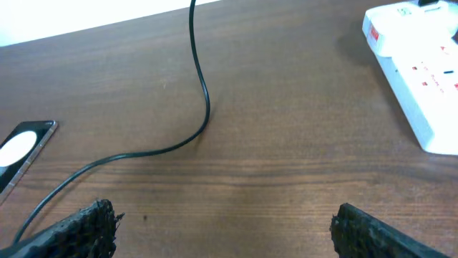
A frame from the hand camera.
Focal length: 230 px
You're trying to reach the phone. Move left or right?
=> left
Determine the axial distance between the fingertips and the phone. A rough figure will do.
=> 8 inches
